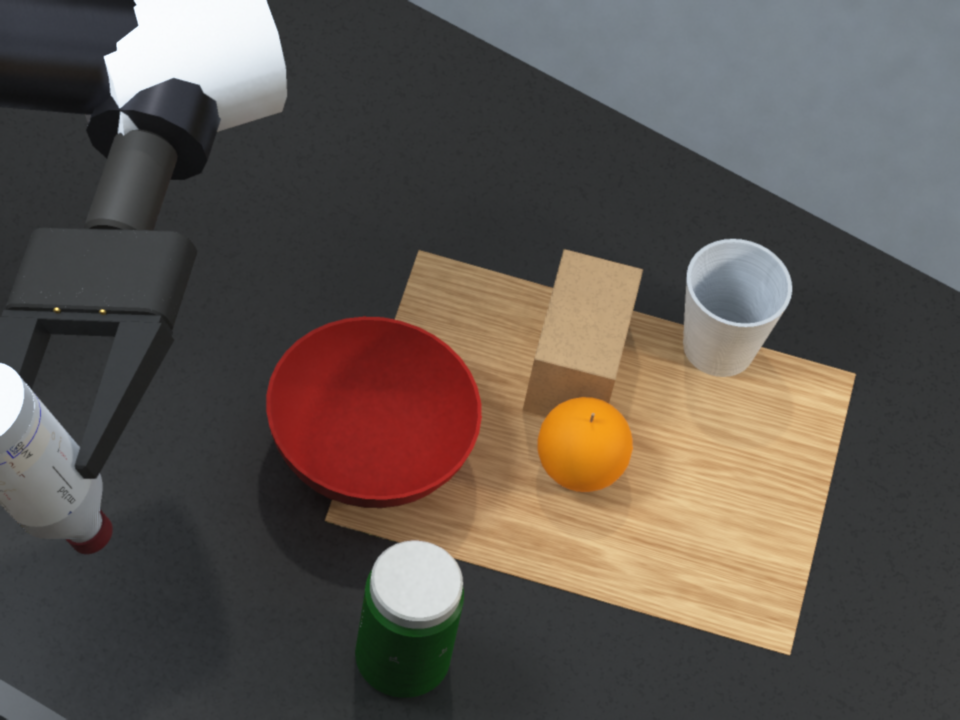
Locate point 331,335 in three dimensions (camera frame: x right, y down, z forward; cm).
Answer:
(-11.4, -1.9, 228.9)

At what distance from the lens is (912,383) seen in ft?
7.837

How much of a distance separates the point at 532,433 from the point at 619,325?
11.1 centimetres

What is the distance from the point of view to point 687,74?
362.8cm

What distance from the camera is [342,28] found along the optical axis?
252.5 centimetres

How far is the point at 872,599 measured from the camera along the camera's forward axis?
7.461 feet

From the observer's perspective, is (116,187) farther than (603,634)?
No

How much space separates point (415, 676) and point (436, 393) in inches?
10.00

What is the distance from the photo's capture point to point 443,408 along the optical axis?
2.298 meters

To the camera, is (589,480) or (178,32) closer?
(178,32)

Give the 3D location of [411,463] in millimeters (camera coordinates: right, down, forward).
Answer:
(-53, 80, 2288)

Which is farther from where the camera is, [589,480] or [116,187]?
[589,480]

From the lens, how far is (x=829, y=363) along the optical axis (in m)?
2.391

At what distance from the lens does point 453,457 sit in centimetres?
226.6

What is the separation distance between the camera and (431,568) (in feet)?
6.913

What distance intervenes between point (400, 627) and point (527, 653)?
0.500ft

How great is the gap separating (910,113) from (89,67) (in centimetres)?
184.9
